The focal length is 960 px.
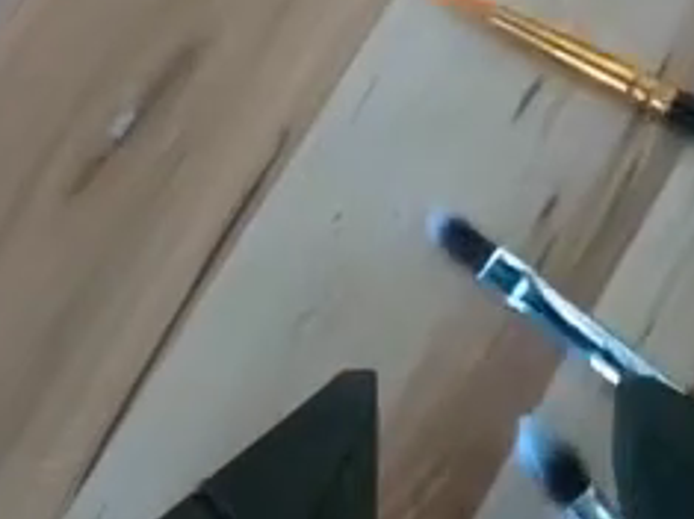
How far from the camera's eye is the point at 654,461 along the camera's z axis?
0.281 feet

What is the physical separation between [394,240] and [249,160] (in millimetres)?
21

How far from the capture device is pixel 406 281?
4.85 inches

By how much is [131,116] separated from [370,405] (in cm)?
5.1

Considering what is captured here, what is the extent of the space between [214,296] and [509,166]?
4.2 centimetres

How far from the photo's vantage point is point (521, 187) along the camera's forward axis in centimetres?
12.5

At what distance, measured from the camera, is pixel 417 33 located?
0.415 ft

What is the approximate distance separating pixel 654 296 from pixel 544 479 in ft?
0.092

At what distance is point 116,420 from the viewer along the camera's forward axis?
120 mm

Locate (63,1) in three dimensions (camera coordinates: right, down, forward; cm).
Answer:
(-3.6, -3.3, 12.5)

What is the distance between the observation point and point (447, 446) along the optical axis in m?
0.121

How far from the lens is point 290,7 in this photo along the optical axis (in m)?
0.126

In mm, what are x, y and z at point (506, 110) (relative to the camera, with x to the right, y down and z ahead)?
(21, -20, 126)

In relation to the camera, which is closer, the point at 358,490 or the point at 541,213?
the point at 358,490

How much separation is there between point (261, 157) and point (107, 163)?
19 mm

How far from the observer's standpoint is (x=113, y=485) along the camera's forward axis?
0.391 feet

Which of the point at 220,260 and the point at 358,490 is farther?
the point at 220,260

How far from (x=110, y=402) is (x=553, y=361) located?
0.056m

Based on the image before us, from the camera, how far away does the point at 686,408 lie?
0.089 m

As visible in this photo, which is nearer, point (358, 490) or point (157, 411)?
point (358, 490)

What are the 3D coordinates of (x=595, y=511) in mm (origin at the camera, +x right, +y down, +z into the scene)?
(32, 33, 121)
